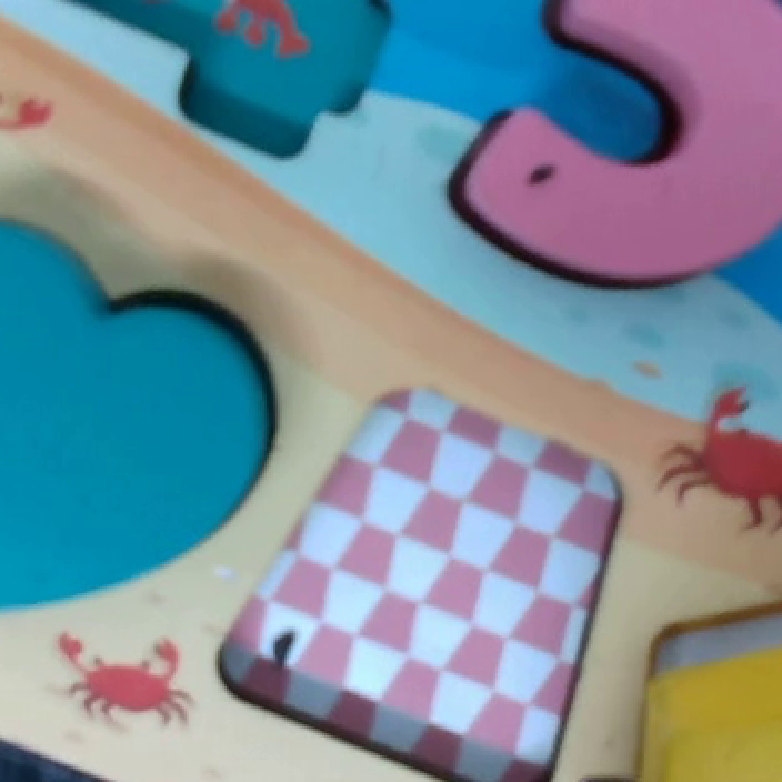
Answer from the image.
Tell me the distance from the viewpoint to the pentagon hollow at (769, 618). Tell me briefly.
Roughly 10 centimetres.
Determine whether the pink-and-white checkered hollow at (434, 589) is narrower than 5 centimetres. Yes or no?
Yes.
